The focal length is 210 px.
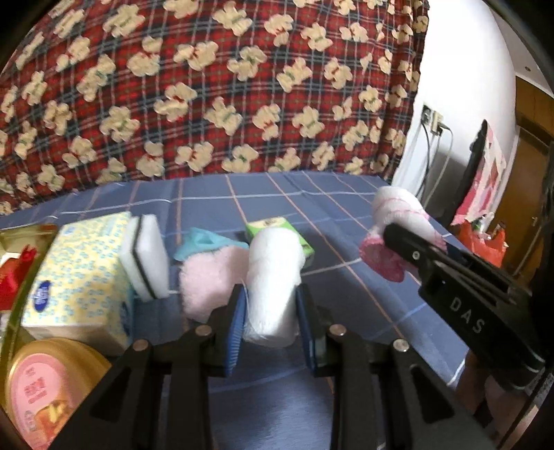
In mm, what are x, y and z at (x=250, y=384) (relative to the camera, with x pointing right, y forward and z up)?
(-14, 120, -102)

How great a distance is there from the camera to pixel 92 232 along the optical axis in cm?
14.0

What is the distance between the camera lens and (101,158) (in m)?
0.284

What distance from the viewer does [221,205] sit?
312 mm

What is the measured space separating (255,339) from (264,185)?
0.325 meters

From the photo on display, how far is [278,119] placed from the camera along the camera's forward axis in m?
0.391

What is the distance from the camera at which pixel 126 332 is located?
0.117 metres

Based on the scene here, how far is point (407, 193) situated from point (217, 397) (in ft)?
0.738

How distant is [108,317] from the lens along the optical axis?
0.094 meters

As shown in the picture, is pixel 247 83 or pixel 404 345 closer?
pixel 404 345

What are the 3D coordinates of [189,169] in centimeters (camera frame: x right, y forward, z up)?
(-16.4, 39.3, 13.6)

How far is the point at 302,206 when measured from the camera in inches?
13.41

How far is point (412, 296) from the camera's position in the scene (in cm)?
20.2

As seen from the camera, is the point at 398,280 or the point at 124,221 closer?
the point at 398,280

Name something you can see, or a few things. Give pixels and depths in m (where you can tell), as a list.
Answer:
- table (346,208): 0.361 m
- white roll (273,277): 0.120 m
- tissue box (79,277)

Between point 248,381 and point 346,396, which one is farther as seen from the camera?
point 248,381

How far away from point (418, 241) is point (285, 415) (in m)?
0.144

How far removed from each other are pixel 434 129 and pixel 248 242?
2.675 feet
